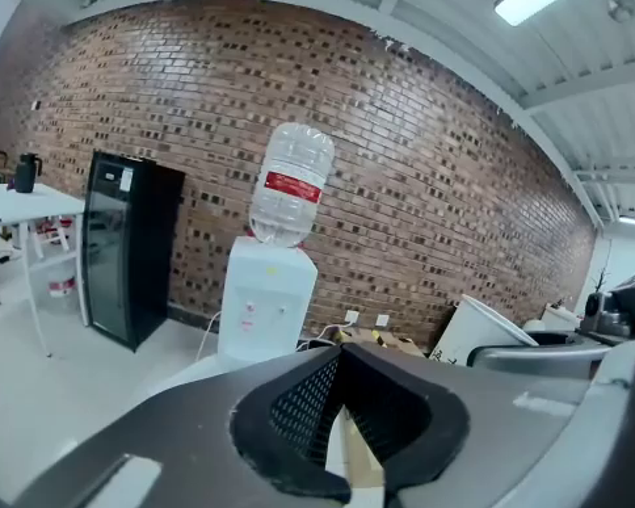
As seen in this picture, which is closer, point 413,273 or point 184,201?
point 184,201

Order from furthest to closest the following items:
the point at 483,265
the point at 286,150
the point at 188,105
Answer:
the point at 483,265 > the point at 188,105 > the point at 286,150

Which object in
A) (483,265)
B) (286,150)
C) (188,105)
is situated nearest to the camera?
(286,150)

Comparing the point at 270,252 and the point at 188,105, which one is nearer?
the point at 270,252

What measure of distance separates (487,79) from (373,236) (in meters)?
1.674

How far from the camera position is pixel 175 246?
1.114m

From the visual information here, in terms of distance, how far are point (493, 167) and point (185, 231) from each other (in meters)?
2.268

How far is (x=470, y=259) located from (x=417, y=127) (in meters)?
1.074

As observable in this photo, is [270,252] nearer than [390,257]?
Yes

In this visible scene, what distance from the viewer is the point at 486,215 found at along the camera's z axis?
1.231 meters

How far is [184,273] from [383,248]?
51.01 inches

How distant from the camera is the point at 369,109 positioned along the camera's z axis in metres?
0.986

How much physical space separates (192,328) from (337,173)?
4.563 ft

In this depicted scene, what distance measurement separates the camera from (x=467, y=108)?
3.277ft

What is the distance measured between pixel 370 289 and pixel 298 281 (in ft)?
2.568

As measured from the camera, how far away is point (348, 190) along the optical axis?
1.113 meters

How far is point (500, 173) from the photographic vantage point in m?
1.149

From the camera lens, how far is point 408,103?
98.1cm

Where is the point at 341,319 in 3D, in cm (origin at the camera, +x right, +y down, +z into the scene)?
(16.3, 45.4, 132.9)

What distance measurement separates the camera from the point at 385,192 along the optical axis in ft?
3.706

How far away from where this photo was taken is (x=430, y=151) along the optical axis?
3.533 feet

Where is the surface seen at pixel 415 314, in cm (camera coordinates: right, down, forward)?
(73.7, 47.2, 138.4)

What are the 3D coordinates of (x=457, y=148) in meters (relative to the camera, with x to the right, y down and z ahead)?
(0.977, -0.730, 1.081)
